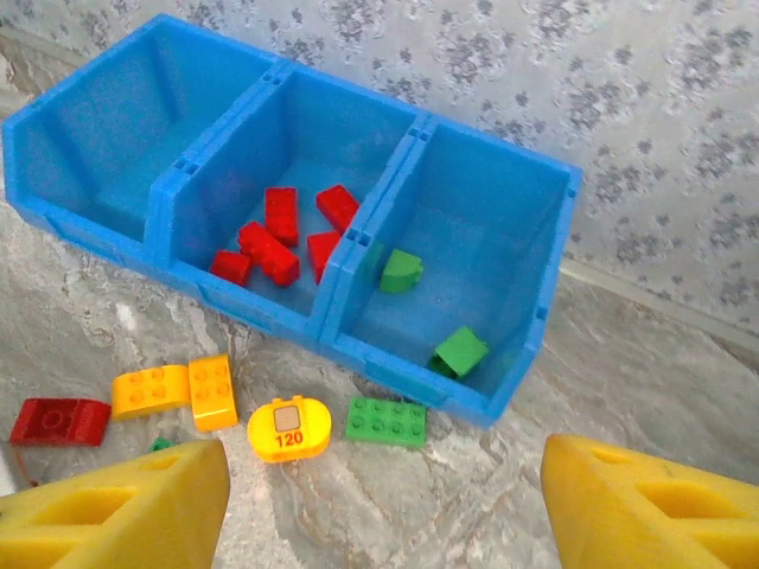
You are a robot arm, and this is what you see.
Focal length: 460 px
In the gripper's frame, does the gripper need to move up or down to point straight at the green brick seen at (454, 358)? Down.
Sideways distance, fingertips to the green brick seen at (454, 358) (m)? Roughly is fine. Right: 0.06 metres.
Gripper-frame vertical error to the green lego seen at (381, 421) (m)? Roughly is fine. Down: 0.19 metres.
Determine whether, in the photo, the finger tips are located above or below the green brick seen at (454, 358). Below.
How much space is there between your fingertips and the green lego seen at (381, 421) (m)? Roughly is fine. 0.29 metres.
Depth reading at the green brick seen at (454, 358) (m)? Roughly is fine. 0.39 metres.
